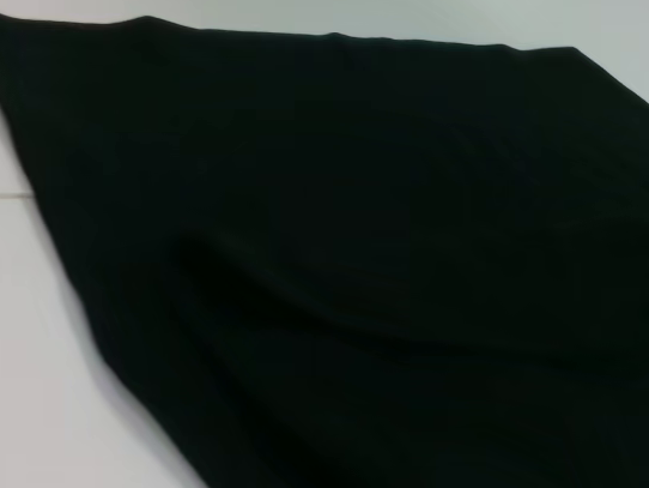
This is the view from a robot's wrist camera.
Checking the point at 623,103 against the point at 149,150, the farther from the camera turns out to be the point at 623,103.
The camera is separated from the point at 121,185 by 32.3 centimeters.
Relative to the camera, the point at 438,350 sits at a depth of 29.7 centimeters.
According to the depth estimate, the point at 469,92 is 52.4 centimeters from the camera.
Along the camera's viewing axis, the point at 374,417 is 25.7 centimeters out.
